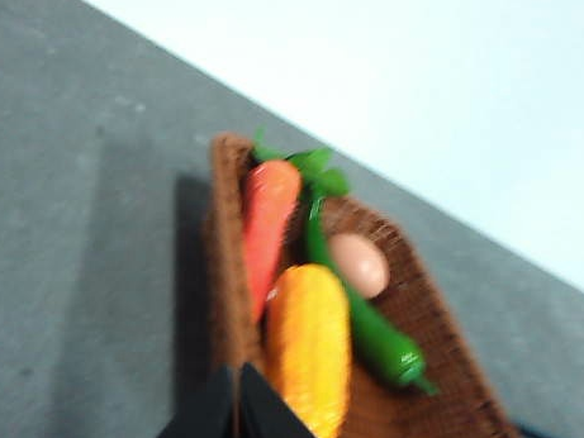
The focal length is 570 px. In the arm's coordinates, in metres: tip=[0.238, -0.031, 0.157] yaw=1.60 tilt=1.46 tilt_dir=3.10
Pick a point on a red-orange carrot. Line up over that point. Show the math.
Red-orange carrot: at (267, 228)
Where the gripper would land: below the picture
Error right in the picture ~ 0.063 m
Error up in the picture ~ 0.252 m
Picture right, in the arm's axes = (cos(yaw), sin(yaw)) = (cos(1.60), sin(1.60)) = (-0.029, 1.000)
Picture up, in the arm's axes = (-sin(yaw), cos(yaw)) = (-1.000, -0.029)
Move = error right * picture right + error up * picture up = 0.063 * (-0.029, 1.000) + 0.252 * (-1.000, -0.029) = (-0.254, 0.056) m
New position = tip + move = (0.238, -0.031) + (-0.254, 0.056) = (-0.016, 0.025) m
Distance to move = sqrt((-0.254)**2 + 0.056**2) = 0.260 m
Already lined up (within 0.02 m)? 0.260 >= 0.02, so no
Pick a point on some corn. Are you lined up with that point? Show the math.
Corn: at (308, 347)
Where the gripper would land: below the picture
Error right in the picture ~ 0.086 m
Error up in the picture ~ 0.145 m
Picture right, in the arm's axes = (cos(yaw), sin(yaw)) = (cos(1.60), sin(1.60)) = (-0.029, 1.000)
Picture up, in the arm's axes = (-sin(yaw), cos(yaw)) = (-1.000, -0.029)
Move = error right * picture right + error up * picture up = 0.086 * (-0.029, 1.000) + 0.145 * (-1.000, -0.029) = (-0.147, 0.082) m
New position = tip + move = (0.238, -0.031) + (-0.147, 0.082) = (0.091, 0.051) m
Distance to move = sqrt((-0.147)**2 + 0.082**2) = 0.168 m
Lined up (within 0.02 m)? 0.168 >= 0.02, so no
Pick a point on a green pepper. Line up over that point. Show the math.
Green pepper: at (379, 336)
Where the gripper would land: below the picture
Error right in the picture ~ 0.161 m
Error up in the picture ~ 0.218 m
Picture right, in the arm's axes = (cos(yaw), sin(yaw)) = (cos(1.60), sin(1.60)) = (-0.029, 1.000)
Picture up, in the arm's axes = (-sin(yaw), cos(yaw)) = (-1.000, -0.029)
Move = error right * picture right + error up * picture up = 0.161 * (-0.029, 1.000) + 0.218 * (-1.000, -0.029) = (-0.223, 0.155) m
New position = tip + move = (0.238, -0.031) + (-0.223, 0.155) = (0.015, 0.124) m
Distance to move = sqrt((-0.223)**2 + 0.155**2) = 0.272 m
Already lined up (within 0.02 m)? 0.272 >= 0.02, so no
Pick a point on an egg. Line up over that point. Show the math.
Egg: at (360, 263)
Where the gripper would land: below the picture
Error right in the picture ~ 0.155 m
Error up in the picture ~ 0.294 m
Picture right, in the arm's axes = (cos(yaw), sin(yaw)) = (cos(1.60), sin(1.60)) = (-0.029, 1.000)
Picture up, in the arm's axes = (-sin(yaw), cos(yaw)) = (-1.000, -0.029)
Move = error right * picture right + error up * picture up = 0.155 * (-0.029, 1.000) + 0.294 * (-1.000, -0.029) = (-0.298, 0.146) m
New position = tip + move = (0.238, -0.031) + (-0.298, 0.146) = (-0.060, 0.115) m
Distance to move = sqrt((-0.298)**2 + 0.146**2) = 0.332 m
Already lined up (within 0.02 m)? 0.332 >= 0.02, so no
